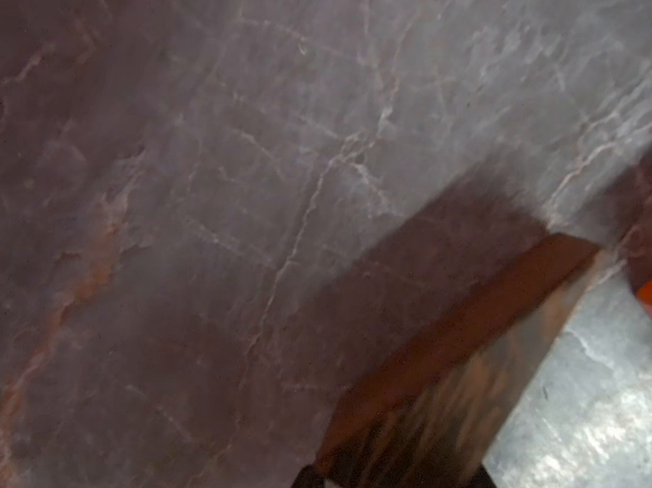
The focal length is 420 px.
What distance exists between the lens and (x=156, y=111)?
111 mm

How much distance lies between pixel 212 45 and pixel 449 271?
0.248 ft

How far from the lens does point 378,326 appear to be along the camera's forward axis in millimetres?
103

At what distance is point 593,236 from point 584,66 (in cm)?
3.6

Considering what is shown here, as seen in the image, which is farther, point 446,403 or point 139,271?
point 139,271

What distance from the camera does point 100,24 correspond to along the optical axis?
11.2 centimetres

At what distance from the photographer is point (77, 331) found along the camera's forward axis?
12.3 cm

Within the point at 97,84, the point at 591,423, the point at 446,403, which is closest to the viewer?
the point at 446,403

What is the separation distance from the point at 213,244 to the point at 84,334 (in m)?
0.043

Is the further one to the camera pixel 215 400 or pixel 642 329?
pixel 215 400

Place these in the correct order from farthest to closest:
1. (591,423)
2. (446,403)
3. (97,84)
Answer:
(97,84) > (591,423) > (446,403)

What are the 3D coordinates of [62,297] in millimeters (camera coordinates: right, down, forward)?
(-68, 13, 123)

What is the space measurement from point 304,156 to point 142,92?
4.3 centimetres

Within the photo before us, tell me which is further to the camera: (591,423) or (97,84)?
(97,84)

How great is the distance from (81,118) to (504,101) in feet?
0.338

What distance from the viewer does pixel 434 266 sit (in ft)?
0.322

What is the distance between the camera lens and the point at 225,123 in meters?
0.107

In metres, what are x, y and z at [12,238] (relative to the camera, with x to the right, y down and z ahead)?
(-0.080, -0.001, 0.124)

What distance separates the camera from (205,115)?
108mm

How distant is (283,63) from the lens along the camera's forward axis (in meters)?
0.102

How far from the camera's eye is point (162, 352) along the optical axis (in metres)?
0.118

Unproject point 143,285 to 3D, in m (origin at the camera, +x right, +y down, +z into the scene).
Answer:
(-0.046, 0.010, 0.117)

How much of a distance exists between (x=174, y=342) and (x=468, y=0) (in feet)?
0.349
